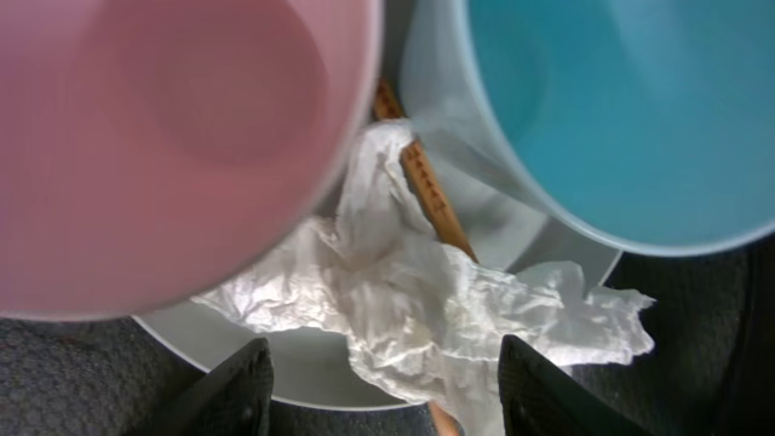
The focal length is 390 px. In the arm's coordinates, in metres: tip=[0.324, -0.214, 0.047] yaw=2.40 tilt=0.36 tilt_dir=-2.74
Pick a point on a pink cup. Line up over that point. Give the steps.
Pink cup: pixel (184, 103)
Going straight down, the gripper lands at: (378, 338)
Error right in the image ≈ -0.057 m
Error up in the image ≈ 0.066 m
Image right, in the arm's axes = (cos(yaw), sin(yaw)) = (cos(2.40), sin(2.40)) = (-0.737, 0.675)
Image up, in the arm's axes = (-sin(yaw), cos(yaw)) = (-0.675, -0.737)
Move = error right × image right + error up × image up = -0.057 × (-0.737, 0.675) + 0.066 × (-0.675, -0.737) = (-0.003, -0.087) m
New position = tip + move = (0.324, -0.214) + (-0.003, -0.087) = (0.321, -0.301) m
Length of the move = √((-0.003)² + (-0.087)²) = 0.087 m
Lined up already (within 0.02 m)? 0.087 ≥ 0.02, so no
